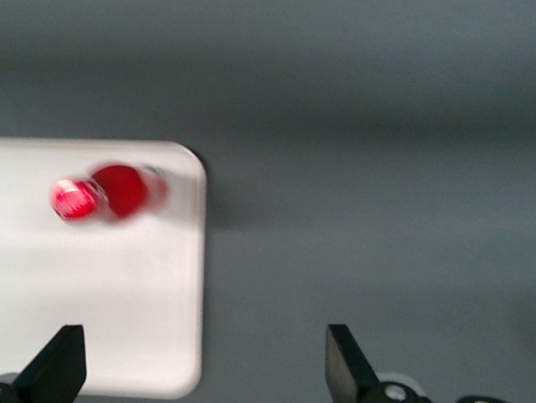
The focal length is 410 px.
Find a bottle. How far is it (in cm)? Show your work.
Pixel: (119, 191)
Endpoints: (101, 168), (117, 219)
Size in the image = sqrt((117 - 101)^2 + (219 - 168)^2) = 53 px
Physical size ≈ 4.2 cm
Depth = focal length * physical size / size in the image = 410 * 4.2 / 53 = 32.5 cm
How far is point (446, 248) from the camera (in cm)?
43.9
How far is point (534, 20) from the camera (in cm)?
43.2
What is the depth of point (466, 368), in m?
0.442
